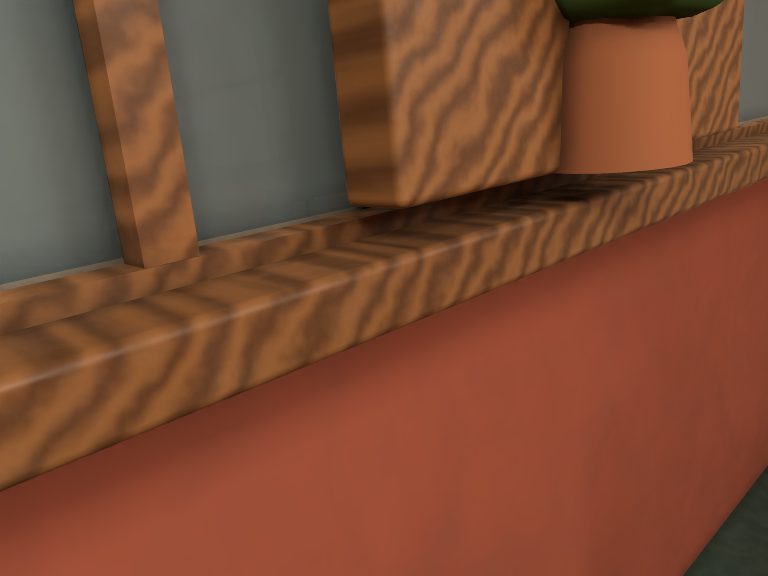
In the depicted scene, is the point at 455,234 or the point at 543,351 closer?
the point at 455,234

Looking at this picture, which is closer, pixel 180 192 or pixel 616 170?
pixel 180 192

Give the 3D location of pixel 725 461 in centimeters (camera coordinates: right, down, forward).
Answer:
(96.6, 49.1, 184.0)

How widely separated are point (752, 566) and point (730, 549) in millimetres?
75

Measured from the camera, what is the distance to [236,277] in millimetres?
566

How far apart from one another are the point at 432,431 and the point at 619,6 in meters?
0.569

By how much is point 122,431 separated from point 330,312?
0.185 m

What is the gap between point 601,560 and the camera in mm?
1347

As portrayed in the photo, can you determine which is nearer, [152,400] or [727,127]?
[152,400]

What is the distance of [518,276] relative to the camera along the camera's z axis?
2.383 ft

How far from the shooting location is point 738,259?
1.691 metres

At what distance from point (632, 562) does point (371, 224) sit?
1.180 metres

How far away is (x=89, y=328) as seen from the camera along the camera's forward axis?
0.456m

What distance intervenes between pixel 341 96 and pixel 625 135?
31.9 centimetres

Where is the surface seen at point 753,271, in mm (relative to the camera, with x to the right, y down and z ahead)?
(1017, -45, 1790)

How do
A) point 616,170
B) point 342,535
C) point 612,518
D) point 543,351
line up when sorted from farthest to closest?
point 612,518, point 543,351, point 342,535, point 616,170

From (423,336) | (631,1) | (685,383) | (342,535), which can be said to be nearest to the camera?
(631,1)

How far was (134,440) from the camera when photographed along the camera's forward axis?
60.0 cm

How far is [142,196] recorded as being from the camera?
0.519 meters

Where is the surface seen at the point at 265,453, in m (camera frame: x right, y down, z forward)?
(-0.129, 0.180, 0.706)

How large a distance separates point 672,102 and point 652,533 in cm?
117.1

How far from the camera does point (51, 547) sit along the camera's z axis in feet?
1.837

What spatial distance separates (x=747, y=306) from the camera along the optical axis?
1793 mm
